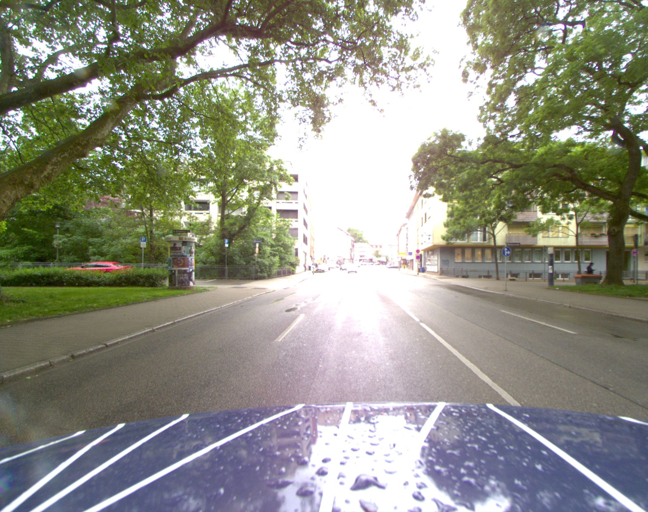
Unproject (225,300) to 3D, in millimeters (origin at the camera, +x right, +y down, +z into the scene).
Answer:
(-4332, 2019, 12708)

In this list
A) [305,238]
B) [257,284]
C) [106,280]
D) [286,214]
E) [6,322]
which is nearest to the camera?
[6,322]

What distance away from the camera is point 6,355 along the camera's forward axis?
5.51 metres

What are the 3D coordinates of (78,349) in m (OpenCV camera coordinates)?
(-4.76, 1.85, 5.80)

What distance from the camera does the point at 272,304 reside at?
38.4 ft

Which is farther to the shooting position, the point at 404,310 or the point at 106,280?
the point at 106,280

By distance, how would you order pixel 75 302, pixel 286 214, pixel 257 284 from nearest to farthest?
pixel 75 302 → pixel 257 284 → pixel 286 214

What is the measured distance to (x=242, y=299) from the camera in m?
13.0

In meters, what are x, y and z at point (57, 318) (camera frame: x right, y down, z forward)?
(-7.11, 1.69, 8.07)

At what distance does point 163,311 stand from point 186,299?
2.83m

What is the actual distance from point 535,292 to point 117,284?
79.3ft

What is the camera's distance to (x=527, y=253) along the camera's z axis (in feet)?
107

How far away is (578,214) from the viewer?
26.2 metres

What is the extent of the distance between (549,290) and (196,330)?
57.9 feet

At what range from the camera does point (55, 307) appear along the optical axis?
915cm

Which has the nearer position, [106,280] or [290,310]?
[290,310]

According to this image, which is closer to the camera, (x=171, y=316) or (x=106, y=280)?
(x=171, y=316)

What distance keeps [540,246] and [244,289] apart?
114 feet

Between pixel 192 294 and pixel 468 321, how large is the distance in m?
12.6

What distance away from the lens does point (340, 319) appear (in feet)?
26.8

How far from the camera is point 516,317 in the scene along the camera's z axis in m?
8.02

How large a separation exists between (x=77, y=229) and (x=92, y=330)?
26498 millimetres

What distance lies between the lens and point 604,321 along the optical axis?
24.5 feet
